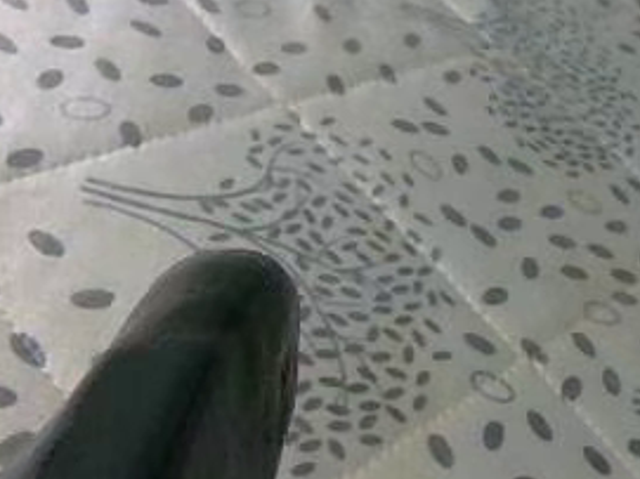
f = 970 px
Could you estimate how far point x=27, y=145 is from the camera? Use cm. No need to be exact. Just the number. 25
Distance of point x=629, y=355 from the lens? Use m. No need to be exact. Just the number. 0.26
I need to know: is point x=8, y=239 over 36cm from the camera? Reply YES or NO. NO
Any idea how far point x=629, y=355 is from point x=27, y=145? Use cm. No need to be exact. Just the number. 17
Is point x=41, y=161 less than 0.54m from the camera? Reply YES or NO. YES
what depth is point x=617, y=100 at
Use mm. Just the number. 349
